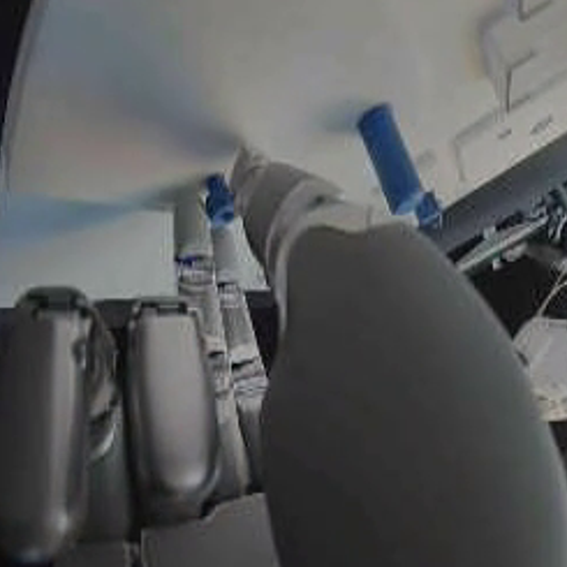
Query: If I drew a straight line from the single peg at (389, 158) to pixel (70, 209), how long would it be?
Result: 0.135 meters
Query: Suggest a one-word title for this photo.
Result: Robotics
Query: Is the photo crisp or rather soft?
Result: Rather soft and blurry
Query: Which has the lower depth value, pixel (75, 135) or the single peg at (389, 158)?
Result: pixel (75, 135)
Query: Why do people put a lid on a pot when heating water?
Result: The lid keeps heat in, so the water boils sooner.
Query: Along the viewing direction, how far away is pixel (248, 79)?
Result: 0.103 meters
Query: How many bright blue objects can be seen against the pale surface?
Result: There are two bright blue objects.
